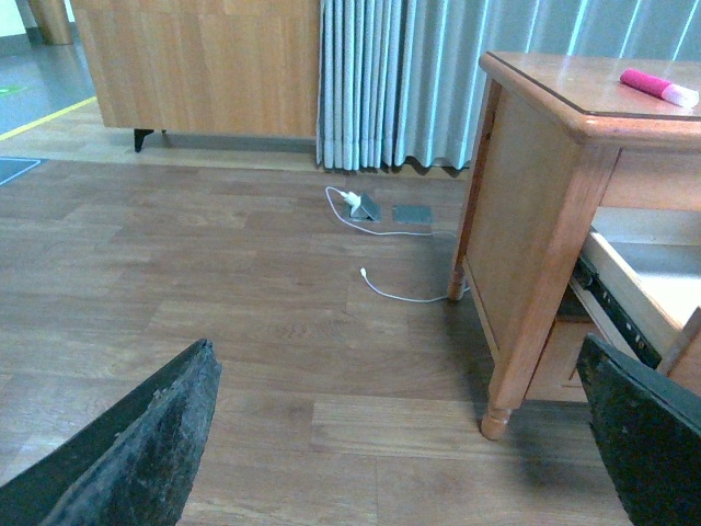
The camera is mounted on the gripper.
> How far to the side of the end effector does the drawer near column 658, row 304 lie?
25.8 cm to the right, more or less.
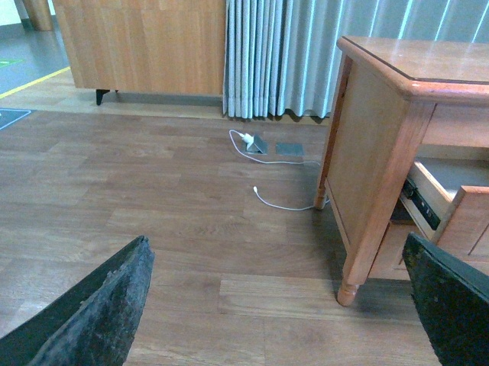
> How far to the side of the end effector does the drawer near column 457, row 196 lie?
25.3 cm to the right, more or less.
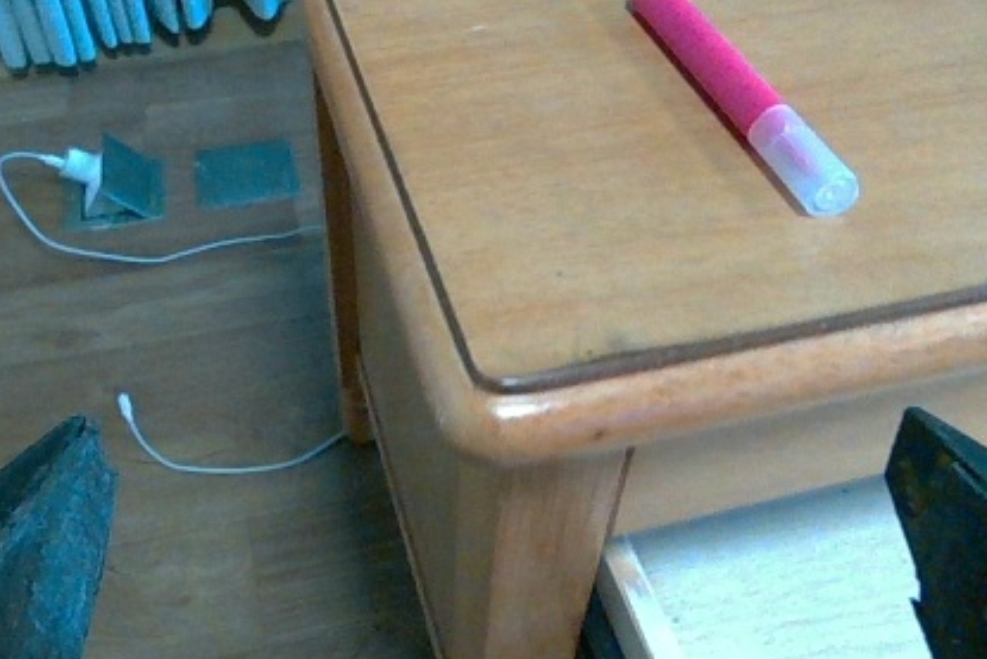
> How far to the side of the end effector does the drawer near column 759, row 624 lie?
13.6 cm to the right, more or less.
